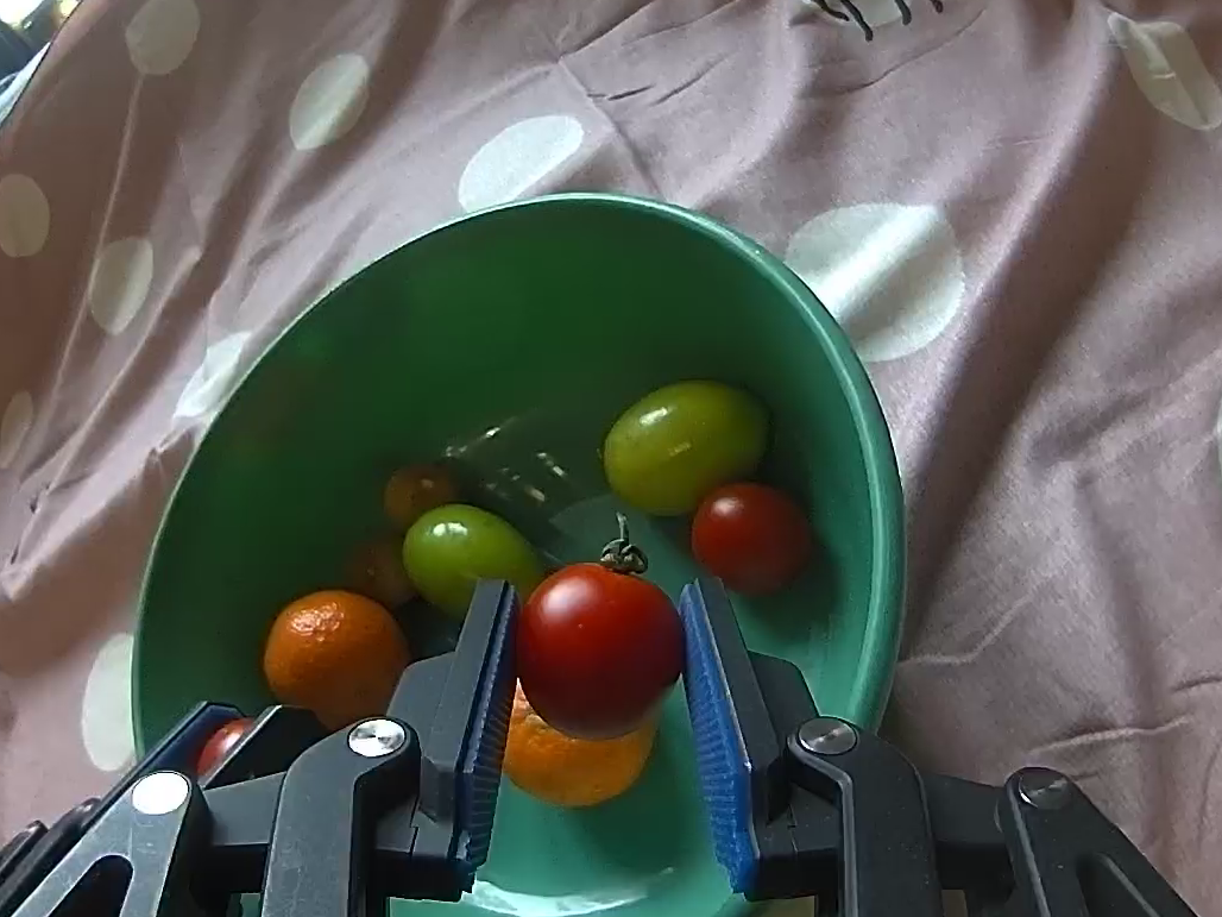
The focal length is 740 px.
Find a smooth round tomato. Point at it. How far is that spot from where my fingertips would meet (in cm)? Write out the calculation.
Where the fingertips would meet: pixel (609, 614), depth ≈ 12.9 cm
Smooth round tomato: pixel (747, 532), depth ≈ 18.1 cm
Ahead = object depth - fingertip depth = 18.1 - 12.9 = 5.2 cm
Right of the fingertips ≈ 3.5 cm
Down from the fingertips ≈ -0.6 cm
Distance = √(ahead² + right² + down²) = √(5.2² + 3.5² + (-0.6)²) = 6.3 cm
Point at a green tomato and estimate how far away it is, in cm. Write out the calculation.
Pixel: (694, 435)
Opposite edges: (613, 488), (755, 398)
Size in the image = √((755 - 613)² + (488 - 398)²) = 168 px
Physical size ≈ 4.6 cm
Depth = focal length · physical size / size in the image = 740 · 4.6 / 168 = 20.3 cm
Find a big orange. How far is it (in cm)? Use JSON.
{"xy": [338, 649], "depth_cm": 19.5}
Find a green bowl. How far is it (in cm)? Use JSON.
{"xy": [496, 344], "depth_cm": 22.7}
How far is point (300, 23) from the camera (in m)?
0.424
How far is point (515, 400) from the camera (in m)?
0.237
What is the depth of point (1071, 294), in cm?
20.1
